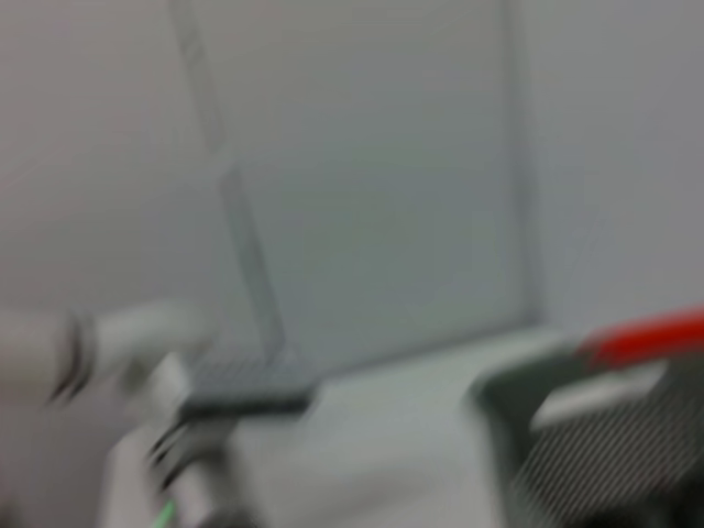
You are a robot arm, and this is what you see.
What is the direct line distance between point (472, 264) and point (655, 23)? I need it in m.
Around 0.361 meters
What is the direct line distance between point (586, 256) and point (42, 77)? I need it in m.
Around 0.657 meters
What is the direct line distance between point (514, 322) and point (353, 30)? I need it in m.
Around 0.450 meters
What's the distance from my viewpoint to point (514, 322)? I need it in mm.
Around 940 millimeters
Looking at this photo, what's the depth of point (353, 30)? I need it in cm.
Around 77.6 centimeters
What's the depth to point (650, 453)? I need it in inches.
Around 22.0 inches
